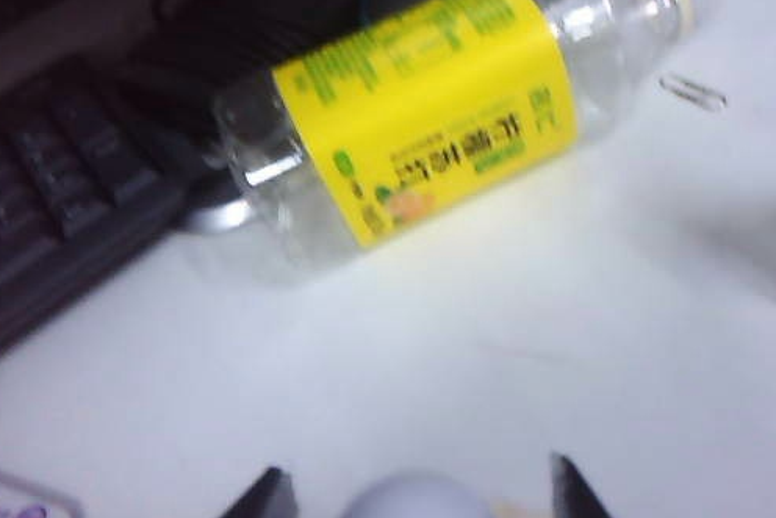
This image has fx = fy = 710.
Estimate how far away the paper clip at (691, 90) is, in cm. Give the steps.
Real size ≈ 2.8 cm
Opposite edges: (661, 77), (726, 107)
Size in the image = √((726 − 661)² + (107 − 77)²) = 72 px
Depth = focal length × real size / size in the image = 710 × 2.8 / 72 = 27.6 cm
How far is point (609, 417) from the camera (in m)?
0.189
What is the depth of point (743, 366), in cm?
19.0
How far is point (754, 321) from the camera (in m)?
0.198
